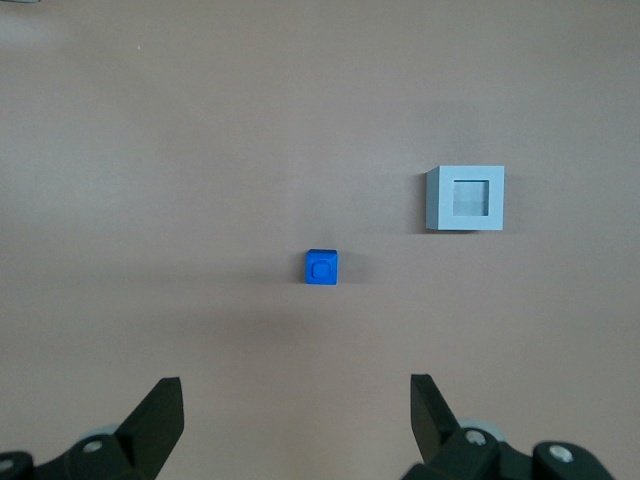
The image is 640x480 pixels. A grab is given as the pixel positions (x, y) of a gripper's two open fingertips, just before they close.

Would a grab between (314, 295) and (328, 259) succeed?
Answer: No

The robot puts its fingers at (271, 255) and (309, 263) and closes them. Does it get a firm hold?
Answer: No

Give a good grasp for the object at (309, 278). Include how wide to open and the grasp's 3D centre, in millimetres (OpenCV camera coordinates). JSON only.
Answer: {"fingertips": [[301, 267], [343, 266]], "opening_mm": 64, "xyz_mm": [-3, 40, 584]}

